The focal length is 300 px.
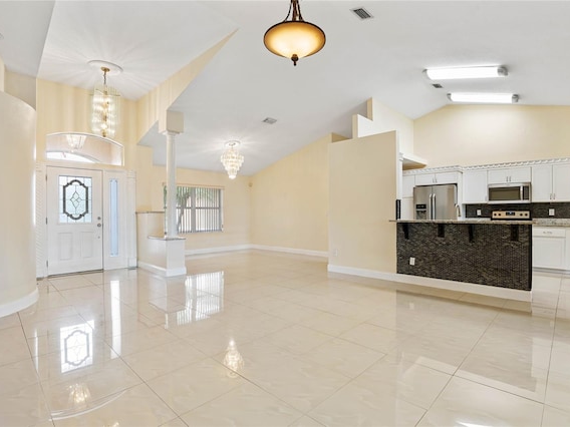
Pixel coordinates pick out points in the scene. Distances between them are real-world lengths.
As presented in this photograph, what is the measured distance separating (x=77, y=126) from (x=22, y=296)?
11.3 feet

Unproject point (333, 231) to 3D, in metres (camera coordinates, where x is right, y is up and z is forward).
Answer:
(0.98, -0.35, 6.01)

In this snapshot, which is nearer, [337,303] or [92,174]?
[337,303]

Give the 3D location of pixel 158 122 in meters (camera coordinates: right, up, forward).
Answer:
(-2.50, 1.80, 6.03)

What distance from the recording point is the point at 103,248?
20.7 ft

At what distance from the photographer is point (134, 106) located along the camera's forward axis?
22.0 ft

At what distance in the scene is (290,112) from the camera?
21.5ft

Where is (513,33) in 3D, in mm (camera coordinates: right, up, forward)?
(2624, 2067, 3388)

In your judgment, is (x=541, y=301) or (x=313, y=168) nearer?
(x=541, y=301)

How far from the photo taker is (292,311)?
141 inches

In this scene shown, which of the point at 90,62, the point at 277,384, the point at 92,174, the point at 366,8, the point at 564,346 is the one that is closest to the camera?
the point at 277,384

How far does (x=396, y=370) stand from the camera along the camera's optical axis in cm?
218

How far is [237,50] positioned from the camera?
4541 millimetres

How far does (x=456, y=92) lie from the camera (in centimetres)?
572

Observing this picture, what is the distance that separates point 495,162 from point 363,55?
3901 mm

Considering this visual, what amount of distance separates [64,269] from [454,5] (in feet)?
24.0

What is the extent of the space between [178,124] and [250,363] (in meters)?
4.89

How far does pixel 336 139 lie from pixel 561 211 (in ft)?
16.3

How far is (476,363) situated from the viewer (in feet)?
7.39

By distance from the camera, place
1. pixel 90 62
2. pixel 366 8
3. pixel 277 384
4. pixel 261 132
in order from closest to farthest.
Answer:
pixel 277 384 → pixel 366 8 → pixel 90 62 → pixel 261 132

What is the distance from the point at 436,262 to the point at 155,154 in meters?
6.69

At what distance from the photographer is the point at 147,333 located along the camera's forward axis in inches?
117
